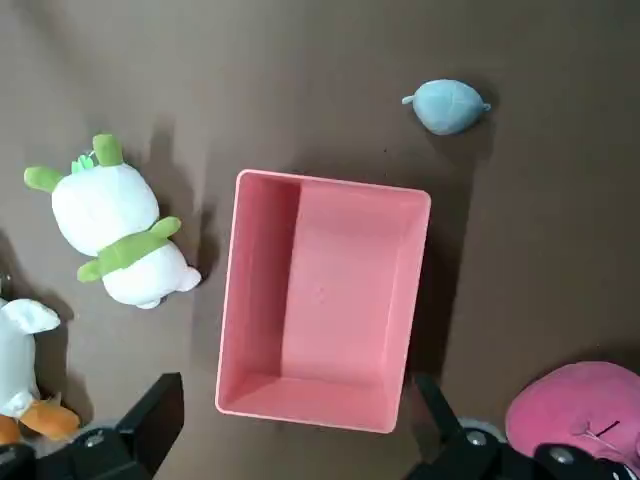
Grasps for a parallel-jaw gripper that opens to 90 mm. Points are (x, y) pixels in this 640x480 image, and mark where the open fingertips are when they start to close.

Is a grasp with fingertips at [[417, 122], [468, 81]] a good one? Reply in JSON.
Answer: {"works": true}

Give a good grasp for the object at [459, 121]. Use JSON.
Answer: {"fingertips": [[425, 80], [468, 130]]}

